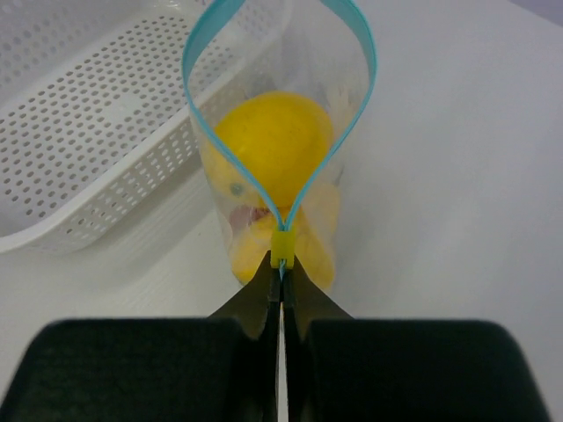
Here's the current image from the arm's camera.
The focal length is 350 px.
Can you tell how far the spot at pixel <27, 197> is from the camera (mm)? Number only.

312

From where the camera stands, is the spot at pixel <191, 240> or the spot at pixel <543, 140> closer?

spot at pixel <191, 240>

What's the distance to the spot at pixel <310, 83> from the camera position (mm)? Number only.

380

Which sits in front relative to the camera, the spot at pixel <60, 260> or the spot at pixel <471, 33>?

spot at pixel <60, 260>

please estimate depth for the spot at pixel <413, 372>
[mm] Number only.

31

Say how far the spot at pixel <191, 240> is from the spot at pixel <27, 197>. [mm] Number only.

158

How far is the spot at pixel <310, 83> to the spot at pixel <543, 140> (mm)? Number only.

251

